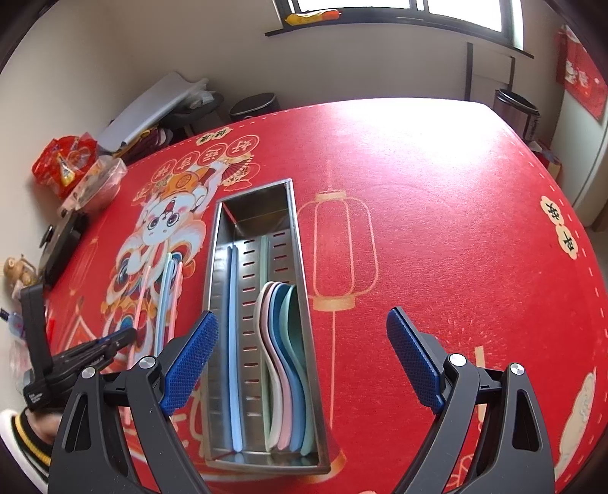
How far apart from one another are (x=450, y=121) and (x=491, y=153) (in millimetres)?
115

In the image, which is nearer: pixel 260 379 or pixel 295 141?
pixel 260 379

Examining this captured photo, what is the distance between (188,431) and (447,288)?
0.961ft

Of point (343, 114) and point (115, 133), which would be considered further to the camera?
point (115, 133)

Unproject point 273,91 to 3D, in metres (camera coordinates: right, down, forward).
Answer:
(-0.139, -0.837, 1.005)

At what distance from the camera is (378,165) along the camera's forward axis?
30.3 cm

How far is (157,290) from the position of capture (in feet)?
0.893

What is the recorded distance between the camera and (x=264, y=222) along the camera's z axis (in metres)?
0.289

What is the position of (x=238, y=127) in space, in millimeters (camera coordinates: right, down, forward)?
(-145, -295, 487)

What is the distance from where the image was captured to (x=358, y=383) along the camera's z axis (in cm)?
16.8

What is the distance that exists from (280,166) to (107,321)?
376 millimetres

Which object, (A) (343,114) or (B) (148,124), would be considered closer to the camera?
(A) (343,114)

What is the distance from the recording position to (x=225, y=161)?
405 mm

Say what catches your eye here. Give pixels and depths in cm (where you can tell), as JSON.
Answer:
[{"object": "green chopstick", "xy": [263, 254], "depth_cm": 26.1}, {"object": "blue chopstick", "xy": [233, 342], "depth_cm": 20.9}, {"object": "tray", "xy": [213, 304], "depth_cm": 20.3}, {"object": "bin", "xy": [516, 110]}]

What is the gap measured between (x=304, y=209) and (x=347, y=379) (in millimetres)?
197

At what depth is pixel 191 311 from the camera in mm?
243

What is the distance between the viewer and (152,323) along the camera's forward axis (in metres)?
0.246

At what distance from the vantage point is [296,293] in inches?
7.49
